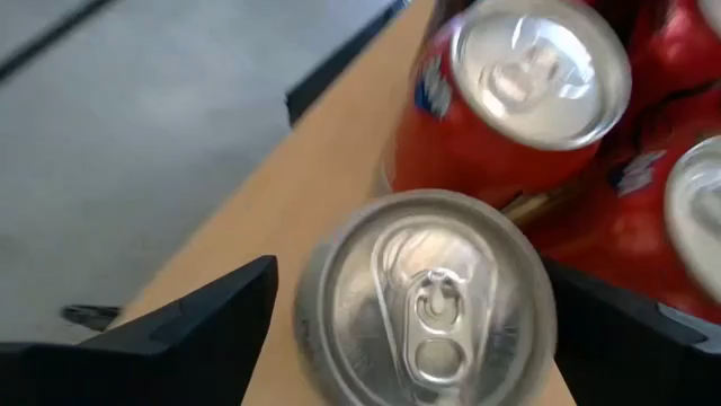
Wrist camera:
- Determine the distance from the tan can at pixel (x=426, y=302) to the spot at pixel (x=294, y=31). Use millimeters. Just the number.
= 1557
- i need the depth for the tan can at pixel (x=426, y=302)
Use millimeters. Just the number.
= 80
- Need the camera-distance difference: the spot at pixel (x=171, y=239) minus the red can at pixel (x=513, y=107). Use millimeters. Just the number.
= 1011
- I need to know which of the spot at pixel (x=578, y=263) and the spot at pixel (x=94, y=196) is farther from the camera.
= spot at pixel (x=94, y=196)
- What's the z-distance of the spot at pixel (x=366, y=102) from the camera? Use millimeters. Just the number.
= 233
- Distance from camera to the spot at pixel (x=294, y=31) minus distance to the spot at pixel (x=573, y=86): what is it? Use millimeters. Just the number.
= 1330
